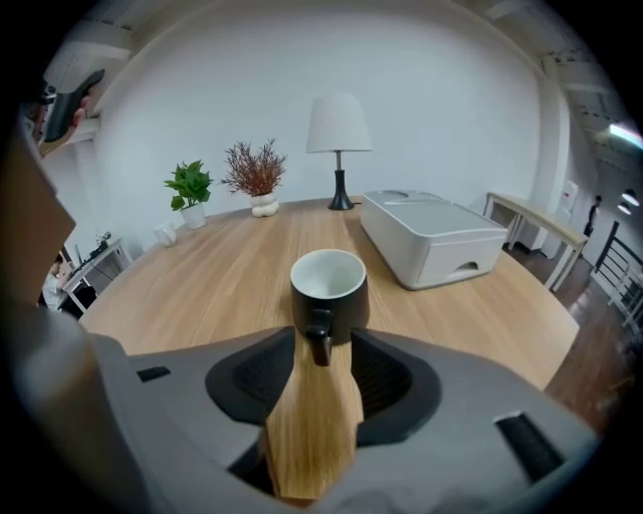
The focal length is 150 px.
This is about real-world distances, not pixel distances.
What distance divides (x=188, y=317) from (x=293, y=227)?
0.333 m

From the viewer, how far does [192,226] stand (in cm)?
53.9

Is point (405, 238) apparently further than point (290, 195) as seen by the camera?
No

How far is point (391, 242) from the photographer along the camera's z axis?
234mm

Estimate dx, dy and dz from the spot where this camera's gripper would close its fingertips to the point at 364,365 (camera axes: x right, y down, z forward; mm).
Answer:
(35, 21, -21)

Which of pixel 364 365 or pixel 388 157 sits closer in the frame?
pixel 364 365

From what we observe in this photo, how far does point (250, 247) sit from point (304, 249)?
5.59 inches

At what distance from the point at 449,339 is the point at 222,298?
1.058 feet

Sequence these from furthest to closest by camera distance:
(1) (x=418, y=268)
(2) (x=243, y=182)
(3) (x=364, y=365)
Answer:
1. (2) (x=243, y=182)
2. (1) (x=418, y=268)
3. (3) (x=364, y=365)

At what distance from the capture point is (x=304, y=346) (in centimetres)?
14.7

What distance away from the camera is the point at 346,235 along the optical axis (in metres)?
0.363

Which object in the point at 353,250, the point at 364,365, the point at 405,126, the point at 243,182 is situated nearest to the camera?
the point at 364,365

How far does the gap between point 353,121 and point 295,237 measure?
1.127ft

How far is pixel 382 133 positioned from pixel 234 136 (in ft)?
3.418

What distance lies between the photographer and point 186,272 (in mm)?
283

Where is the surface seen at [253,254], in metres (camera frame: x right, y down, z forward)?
(-0.154, -0.001, 0.321)

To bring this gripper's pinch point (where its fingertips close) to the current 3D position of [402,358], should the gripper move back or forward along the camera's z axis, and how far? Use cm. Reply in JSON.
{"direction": "back", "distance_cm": 4.8}

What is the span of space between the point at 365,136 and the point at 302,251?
36.8 centimetres

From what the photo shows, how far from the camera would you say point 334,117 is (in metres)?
0.324

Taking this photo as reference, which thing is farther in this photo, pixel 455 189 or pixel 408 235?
pixel 455 189

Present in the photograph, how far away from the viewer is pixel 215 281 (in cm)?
25.2

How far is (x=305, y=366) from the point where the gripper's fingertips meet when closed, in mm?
62

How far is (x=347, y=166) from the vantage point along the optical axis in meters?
0.954

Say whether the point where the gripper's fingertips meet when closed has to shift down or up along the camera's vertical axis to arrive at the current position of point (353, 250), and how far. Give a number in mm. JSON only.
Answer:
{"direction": "up", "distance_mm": 62}

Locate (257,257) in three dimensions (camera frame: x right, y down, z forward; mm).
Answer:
(-138, 5, 309)

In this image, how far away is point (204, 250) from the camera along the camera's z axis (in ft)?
1.205

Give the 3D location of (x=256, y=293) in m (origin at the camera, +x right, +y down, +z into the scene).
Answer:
(-0.103, 0.060, 0.222)
